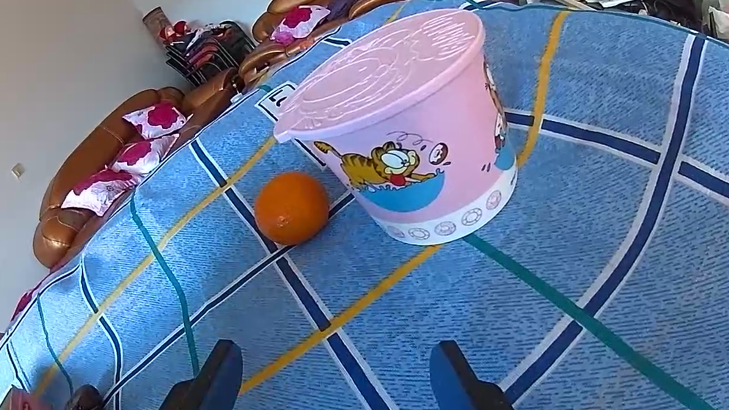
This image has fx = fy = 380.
what is distance between the orange located at <293, 205> and the blue checked cloth located at <633, 240>
[inches] Reply in plain English.
=> I get 7.0 inches.
Determine the physical width of the orange located at <293, 205>. [inches] Reply in plain English.
=> Approximately 1.8 inches.
Tell me how far into the scene the orange located at <293, 205> sits, measured from the camera. [inches] Reply in plain English.
=> 8.6 inches from the camera.
